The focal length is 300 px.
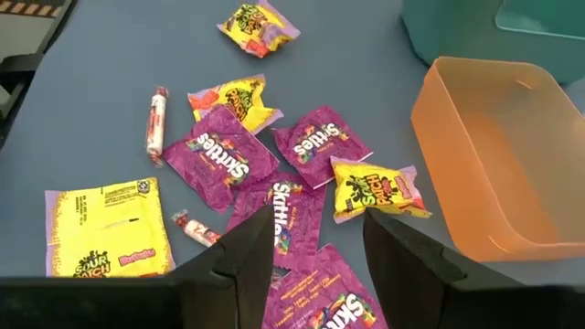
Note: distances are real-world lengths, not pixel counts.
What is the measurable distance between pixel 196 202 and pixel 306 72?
19.4cm

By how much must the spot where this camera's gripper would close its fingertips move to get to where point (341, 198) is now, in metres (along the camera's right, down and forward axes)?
(0.027, 0.008, 0.131)

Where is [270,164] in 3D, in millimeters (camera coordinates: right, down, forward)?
(-21, -2, 258)

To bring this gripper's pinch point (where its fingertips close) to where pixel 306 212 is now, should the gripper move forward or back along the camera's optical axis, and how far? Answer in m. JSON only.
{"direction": "forward", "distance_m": 0.136}

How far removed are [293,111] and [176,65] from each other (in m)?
0.14

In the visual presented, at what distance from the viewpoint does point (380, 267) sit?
90 millimetres

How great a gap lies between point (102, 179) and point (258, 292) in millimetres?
220

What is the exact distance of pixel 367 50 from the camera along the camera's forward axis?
37.9 cm

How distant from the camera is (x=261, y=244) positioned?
0.255 feet

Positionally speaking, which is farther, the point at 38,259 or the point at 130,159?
the point at 130,159

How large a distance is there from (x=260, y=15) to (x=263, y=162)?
195mm

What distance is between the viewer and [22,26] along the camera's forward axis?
325 millimetres

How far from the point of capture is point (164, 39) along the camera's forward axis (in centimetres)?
33.7

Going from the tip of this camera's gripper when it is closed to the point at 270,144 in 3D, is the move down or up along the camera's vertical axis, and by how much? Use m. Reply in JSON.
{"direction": "up", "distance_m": 0.038}

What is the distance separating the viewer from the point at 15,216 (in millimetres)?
216

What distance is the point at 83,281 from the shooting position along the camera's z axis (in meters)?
0.04

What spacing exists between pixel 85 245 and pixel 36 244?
0.128 feet

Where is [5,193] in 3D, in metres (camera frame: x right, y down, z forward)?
(-0.219, 0.021, 0.223)

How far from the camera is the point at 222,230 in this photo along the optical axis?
0.23 meters

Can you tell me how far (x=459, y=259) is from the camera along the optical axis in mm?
68

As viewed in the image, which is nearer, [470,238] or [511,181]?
[470,238]

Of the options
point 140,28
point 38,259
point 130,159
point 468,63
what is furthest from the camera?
point 140,28

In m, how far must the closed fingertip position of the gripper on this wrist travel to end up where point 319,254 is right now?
0.13

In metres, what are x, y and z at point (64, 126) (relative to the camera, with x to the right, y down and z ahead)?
(-0.204, -0.035, 0.260)

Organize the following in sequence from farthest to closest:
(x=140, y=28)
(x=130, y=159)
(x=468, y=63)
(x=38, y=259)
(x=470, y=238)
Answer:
(x=140, y=28), (x=468, y=63), (x=130, y=159), (x=470, y=238), (x=38, y=259)

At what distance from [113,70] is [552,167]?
1.452 feet
